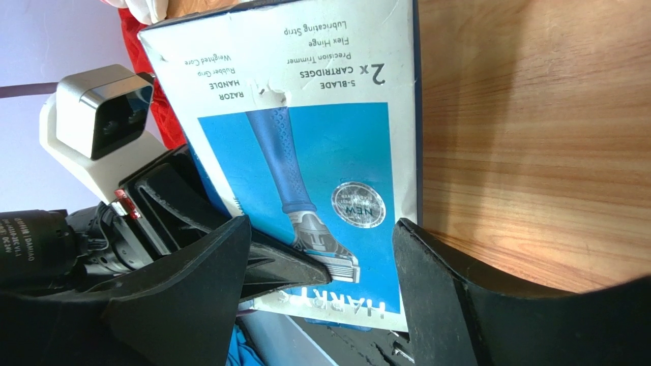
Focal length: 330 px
- How far from the camera would you say the dark-blue card razor pack is, in centimeters? Reply in plain English.
- Depth: 12.7 cm.
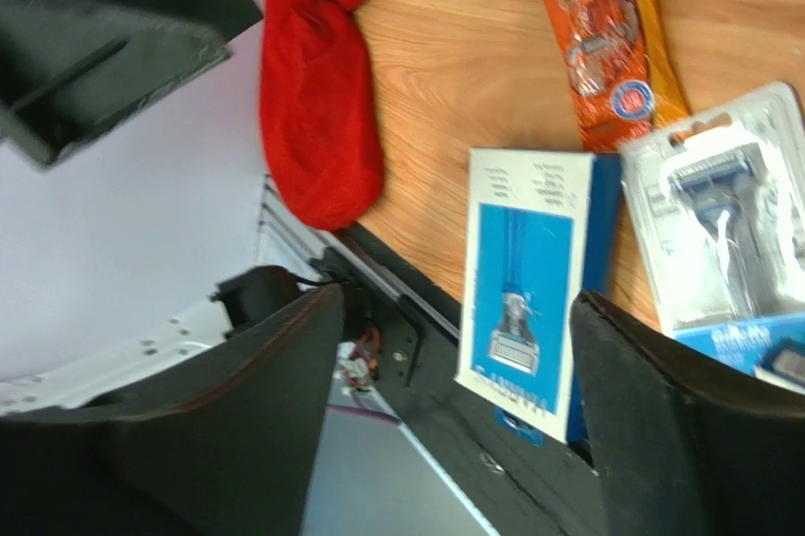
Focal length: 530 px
- How far from the camera would you say the white-faced razor box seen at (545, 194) is, in centimeters? Reply in plain English.
- Depth: 35.0 cm.
